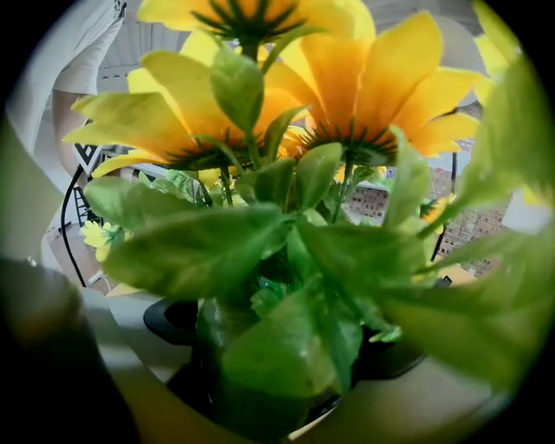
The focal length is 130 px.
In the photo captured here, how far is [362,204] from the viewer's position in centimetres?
157.7

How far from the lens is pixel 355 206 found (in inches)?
64.89
